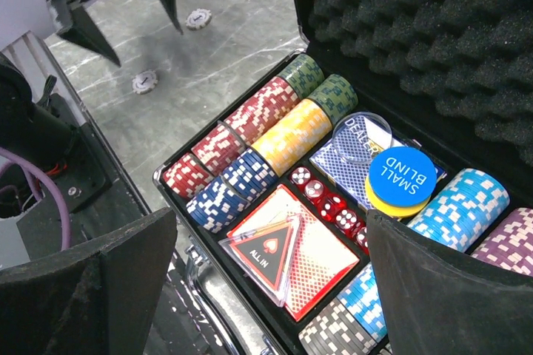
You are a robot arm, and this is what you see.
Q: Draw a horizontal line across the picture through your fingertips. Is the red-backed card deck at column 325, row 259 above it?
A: no
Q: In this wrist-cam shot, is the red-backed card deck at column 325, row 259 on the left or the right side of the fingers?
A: right
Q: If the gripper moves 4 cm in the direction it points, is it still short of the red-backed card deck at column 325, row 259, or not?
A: no
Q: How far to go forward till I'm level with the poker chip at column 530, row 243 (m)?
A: 0.015 m
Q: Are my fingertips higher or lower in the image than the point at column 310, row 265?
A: higher
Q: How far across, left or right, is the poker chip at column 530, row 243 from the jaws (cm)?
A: 16.2 cm to the right
